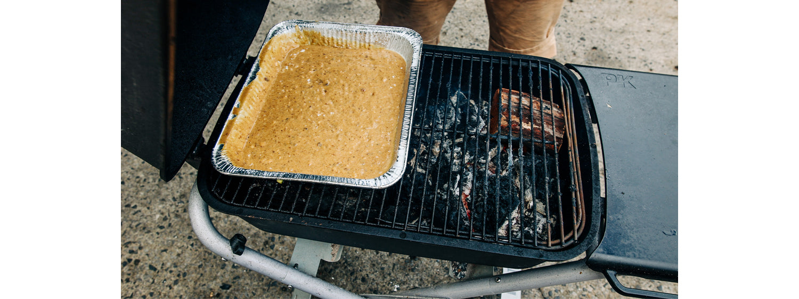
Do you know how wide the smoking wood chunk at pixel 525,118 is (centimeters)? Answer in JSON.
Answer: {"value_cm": 6.4}
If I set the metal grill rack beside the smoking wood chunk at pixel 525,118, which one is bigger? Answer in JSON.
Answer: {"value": "metal grill rack"}
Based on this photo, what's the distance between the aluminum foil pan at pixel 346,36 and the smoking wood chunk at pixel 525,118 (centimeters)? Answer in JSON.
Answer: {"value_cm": 30.3}
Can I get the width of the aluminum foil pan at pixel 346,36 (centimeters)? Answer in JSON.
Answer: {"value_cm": 29.9}
